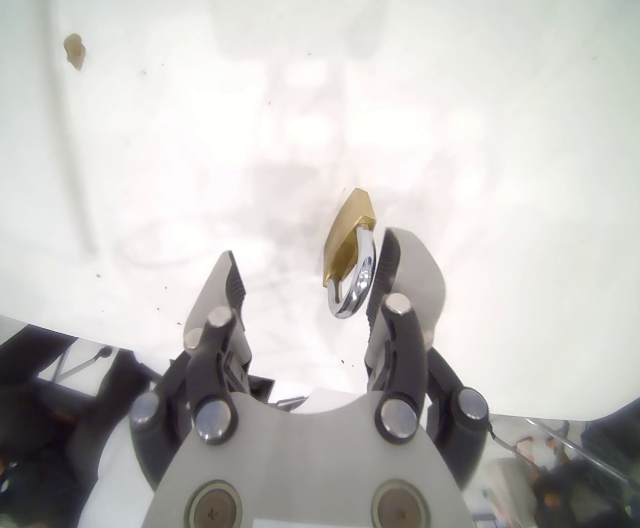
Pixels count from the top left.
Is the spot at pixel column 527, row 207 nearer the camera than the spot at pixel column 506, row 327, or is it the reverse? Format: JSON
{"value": "spot at pixel column 527, row 207"}
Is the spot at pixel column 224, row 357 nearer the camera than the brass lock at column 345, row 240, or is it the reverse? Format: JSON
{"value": "spot at pixel column 224, row 357"}
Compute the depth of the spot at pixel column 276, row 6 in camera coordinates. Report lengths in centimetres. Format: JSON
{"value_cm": 8}
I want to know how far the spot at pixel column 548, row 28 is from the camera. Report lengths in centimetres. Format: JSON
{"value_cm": 8}
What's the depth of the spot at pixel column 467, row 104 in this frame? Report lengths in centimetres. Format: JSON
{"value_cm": 10}
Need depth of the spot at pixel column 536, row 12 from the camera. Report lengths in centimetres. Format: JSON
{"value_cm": 8}
